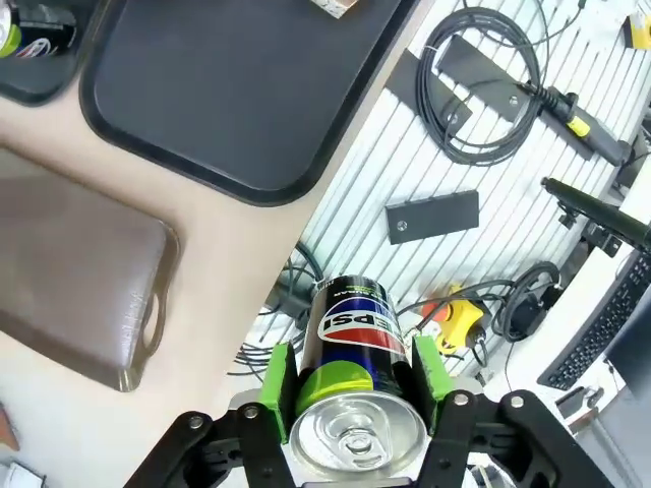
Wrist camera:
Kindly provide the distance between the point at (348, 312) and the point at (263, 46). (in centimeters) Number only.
26.5
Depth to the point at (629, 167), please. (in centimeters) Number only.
53.9
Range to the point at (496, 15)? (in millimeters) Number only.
428
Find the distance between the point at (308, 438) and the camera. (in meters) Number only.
0.112
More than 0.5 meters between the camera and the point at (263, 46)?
no
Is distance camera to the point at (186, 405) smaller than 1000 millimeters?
yes
